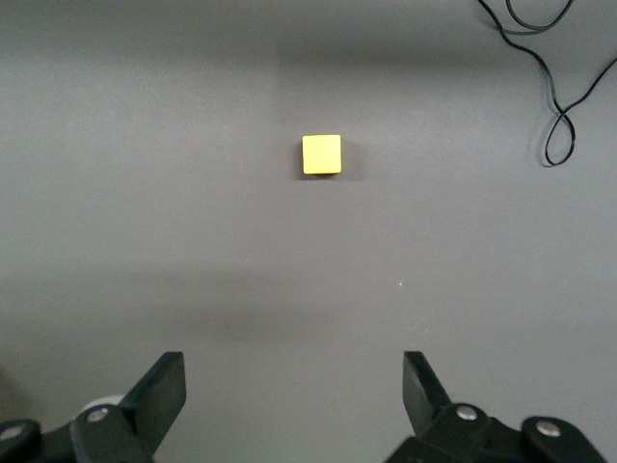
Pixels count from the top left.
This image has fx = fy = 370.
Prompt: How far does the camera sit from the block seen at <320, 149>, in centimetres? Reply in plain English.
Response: Measured from the camera, the block seen at <320, 149> is 49.5 centimetres away.

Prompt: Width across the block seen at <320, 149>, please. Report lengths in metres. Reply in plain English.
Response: Measured across, the block seen at <320, 149> comes to 0.050 metres.

